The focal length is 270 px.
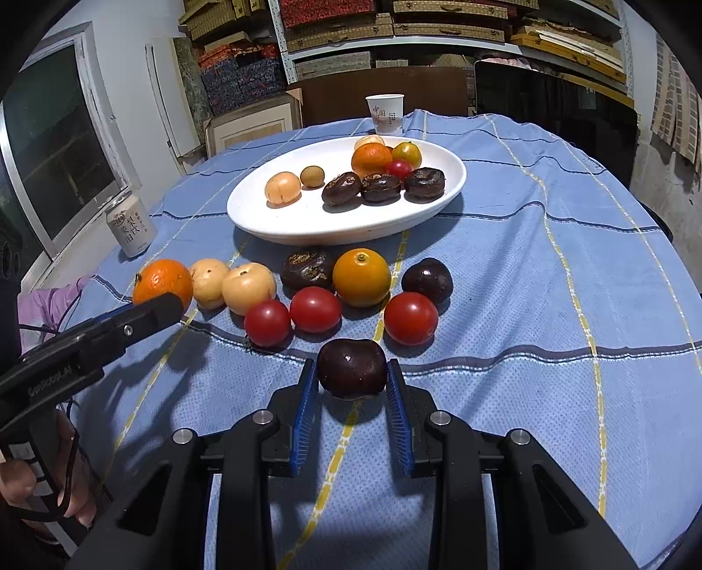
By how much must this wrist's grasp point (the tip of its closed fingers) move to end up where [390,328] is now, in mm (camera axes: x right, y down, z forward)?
(19, -20, 17)

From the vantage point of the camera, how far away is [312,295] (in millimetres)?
160

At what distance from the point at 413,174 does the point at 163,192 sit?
1.497m

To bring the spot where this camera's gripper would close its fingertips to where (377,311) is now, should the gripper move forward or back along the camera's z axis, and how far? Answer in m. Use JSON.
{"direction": "forward", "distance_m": 0.045}

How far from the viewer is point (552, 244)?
190mm

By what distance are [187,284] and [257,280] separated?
0.157 feet

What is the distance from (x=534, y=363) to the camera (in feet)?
0.412

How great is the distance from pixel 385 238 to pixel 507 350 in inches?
5.35

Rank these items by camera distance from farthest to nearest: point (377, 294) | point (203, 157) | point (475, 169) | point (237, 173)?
point (203, 157), point (237, 173), point (475, 169), point (377, 294)

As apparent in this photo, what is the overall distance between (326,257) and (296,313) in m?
0.050

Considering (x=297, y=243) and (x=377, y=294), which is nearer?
(x=377, y=294)

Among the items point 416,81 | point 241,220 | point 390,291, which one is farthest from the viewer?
point 416,81

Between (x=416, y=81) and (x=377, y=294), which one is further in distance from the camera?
(x=416, y=81)

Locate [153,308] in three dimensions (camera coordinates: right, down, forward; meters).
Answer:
(-0.106, 0.005, 0.115)

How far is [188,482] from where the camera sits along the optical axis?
49 millimetres

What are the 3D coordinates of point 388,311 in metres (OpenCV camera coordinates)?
(0.020, 0.007, 0.148)

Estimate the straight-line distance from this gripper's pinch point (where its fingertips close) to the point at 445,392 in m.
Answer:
0.049

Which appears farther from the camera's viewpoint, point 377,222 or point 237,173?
point 237,173

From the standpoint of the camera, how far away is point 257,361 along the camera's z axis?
0.163 m

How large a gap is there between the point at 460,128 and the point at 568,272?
45.1 centimetres

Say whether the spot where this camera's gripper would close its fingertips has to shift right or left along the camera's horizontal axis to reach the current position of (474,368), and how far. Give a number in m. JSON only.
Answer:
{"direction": "right", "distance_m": 0.066}

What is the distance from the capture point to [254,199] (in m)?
0.285

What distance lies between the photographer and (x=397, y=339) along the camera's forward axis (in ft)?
0.474

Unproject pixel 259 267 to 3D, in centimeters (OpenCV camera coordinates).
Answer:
(-6.5, -2.2, 17.9)

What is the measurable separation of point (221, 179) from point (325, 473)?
50.3 centimetres

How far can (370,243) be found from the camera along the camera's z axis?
0.223 m

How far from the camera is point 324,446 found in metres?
0.122
